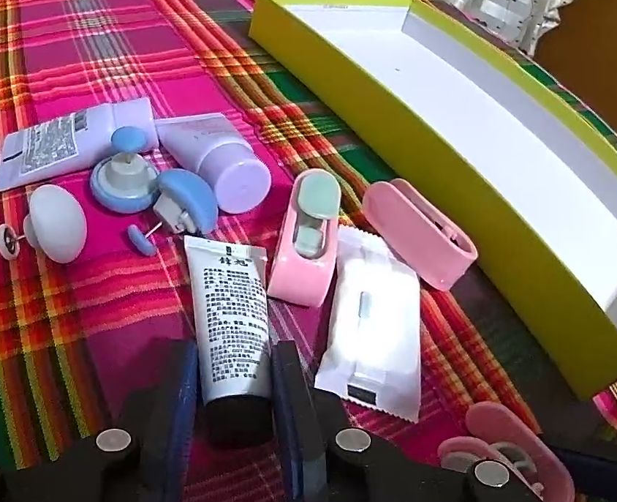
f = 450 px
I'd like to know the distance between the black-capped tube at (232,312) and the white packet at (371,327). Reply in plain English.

Best guess: 0.046 meters.

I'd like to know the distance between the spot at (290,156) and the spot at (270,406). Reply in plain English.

Best guess: 0.119 meters.

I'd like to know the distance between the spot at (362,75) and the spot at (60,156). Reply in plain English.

Best guess: 0.139 meters.

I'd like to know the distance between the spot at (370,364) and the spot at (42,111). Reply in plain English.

Best guess: 0.183 meters.

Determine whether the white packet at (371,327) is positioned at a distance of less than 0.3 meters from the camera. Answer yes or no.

yes

